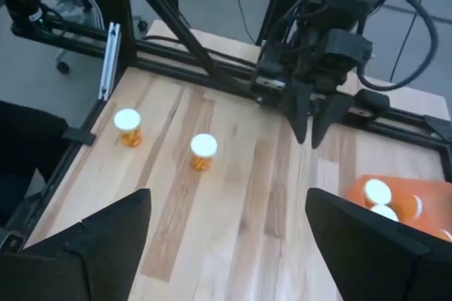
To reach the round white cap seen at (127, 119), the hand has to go left.
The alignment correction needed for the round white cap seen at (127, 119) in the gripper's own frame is 14.5 cm left and 5.8 cm down.
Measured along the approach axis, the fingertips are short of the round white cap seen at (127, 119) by 36.7 cm.
